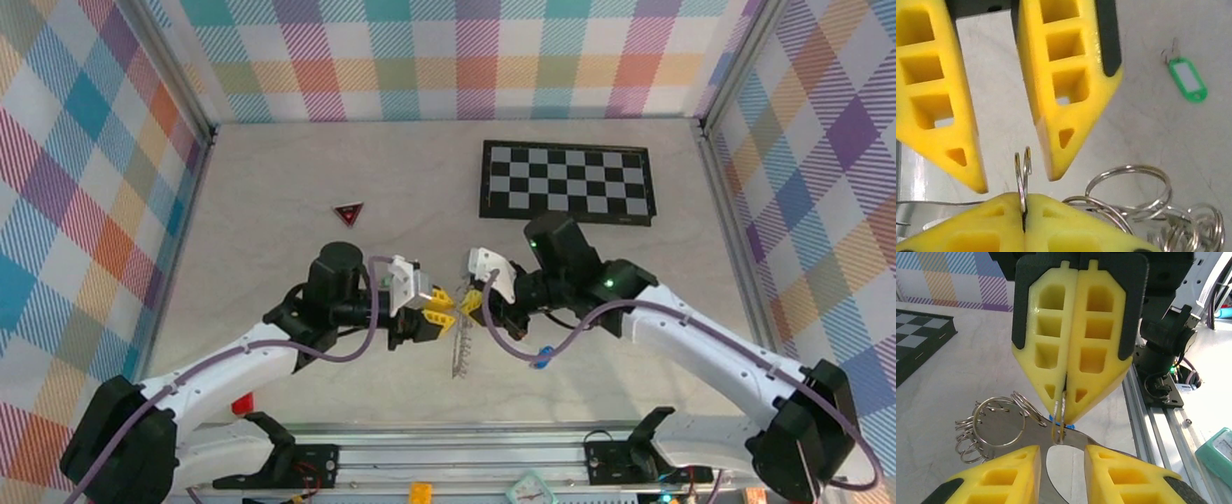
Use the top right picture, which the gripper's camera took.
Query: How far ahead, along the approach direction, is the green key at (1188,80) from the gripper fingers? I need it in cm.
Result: Approx. 22.5 cm.
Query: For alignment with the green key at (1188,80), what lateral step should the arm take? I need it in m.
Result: Just about 0.156 m right.
